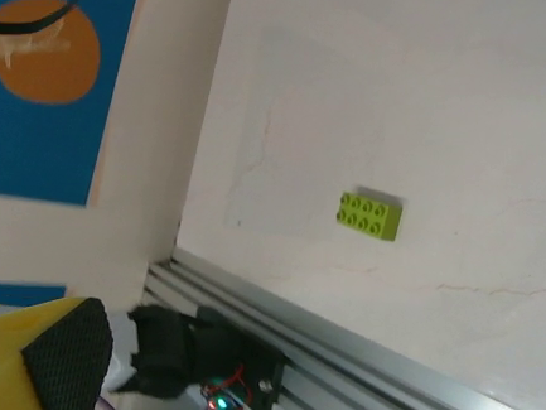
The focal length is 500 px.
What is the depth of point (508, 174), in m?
0.380
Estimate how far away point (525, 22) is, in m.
0.398
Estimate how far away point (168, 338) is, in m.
0.522
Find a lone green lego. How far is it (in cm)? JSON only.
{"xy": [370, 216], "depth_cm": 45.6}
